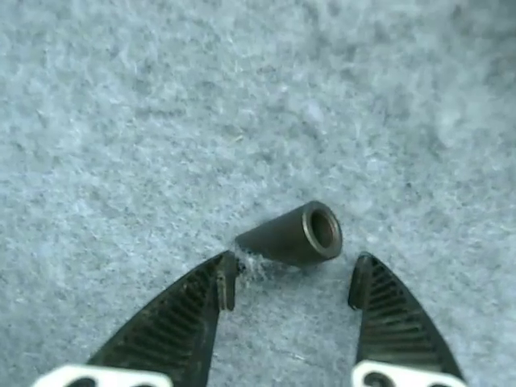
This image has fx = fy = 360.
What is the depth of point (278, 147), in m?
0.121
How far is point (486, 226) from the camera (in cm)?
11.4
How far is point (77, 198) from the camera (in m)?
0.141
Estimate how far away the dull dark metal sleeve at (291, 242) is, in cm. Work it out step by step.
Actual size ~ 1.7 cm
Edge pixels: (279, 216), (302, 265)
Size in the image = sqrt((302 - 279)**2 + (265 - 216)**2) = 54 px
Distance from the camera = focal length * actual size / size in the image = 360 * 1.7 / 54 = 11.3 cm
